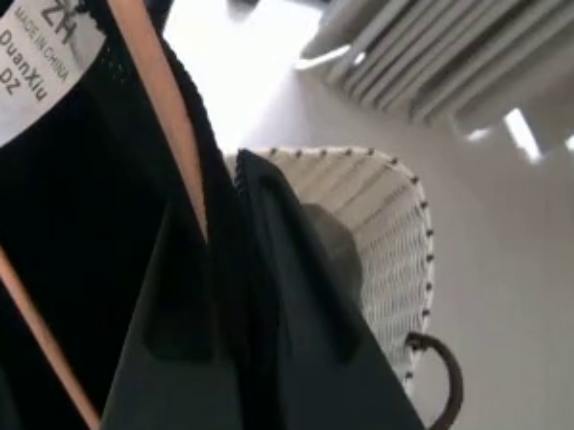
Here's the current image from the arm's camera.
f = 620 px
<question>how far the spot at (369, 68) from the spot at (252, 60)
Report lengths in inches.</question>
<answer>8.9</answer>
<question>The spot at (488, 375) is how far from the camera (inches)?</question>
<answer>50.2</answer>
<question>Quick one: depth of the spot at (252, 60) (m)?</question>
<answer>1.246</answer>
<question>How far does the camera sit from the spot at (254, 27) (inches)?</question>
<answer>49.8</answer>
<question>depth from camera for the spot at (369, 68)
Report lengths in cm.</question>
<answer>123.4</answer>
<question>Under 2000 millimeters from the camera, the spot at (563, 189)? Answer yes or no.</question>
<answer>yes</answer>
